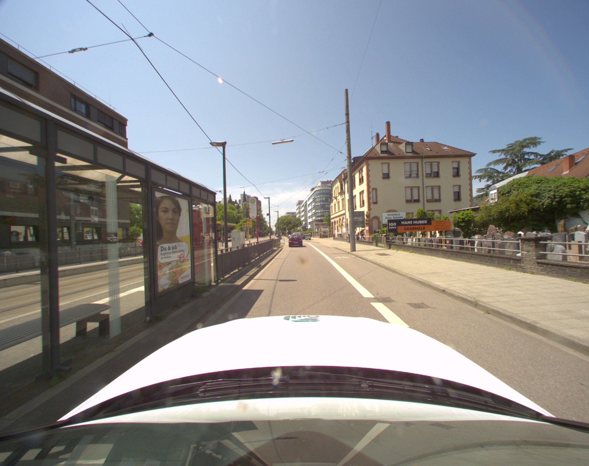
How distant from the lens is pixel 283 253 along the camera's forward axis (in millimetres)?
17685

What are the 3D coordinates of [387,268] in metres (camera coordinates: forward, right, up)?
(9.02, 3.65, -1.47)

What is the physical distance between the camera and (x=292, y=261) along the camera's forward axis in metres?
12.1

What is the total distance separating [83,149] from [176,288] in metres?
2.64

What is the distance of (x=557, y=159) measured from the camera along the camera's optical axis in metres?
35.2

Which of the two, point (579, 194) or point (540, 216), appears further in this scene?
point (540, 216)

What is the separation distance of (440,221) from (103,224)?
3437 cm

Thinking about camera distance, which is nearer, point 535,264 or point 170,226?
point 170,226

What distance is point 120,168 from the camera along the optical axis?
10.0 feet

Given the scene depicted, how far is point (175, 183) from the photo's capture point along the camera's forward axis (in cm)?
442

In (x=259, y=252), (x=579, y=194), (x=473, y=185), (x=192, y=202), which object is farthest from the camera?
(x=473, y=185)

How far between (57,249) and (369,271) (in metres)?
8.35

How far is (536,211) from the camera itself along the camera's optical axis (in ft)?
51.5

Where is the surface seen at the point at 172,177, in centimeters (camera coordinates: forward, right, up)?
(431, -247, 105)

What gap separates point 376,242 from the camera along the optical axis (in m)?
19.1

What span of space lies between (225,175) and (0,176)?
512 centimetres

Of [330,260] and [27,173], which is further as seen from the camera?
[330,260]

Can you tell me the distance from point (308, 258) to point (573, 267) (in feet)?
33.9

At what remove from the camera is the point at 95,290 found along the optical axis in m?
7.31

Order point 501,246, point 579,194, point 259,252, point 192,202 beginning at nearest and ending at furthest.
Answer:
point 192,202, point 501,246, point 259,252, point 579,194

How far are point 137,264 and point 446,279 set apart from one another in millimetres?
17027

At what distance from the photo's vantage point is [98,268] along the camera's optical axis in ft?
39.6

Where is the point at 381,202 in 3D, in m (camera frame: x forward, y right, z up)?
(30.05, 11.33, 3.91)
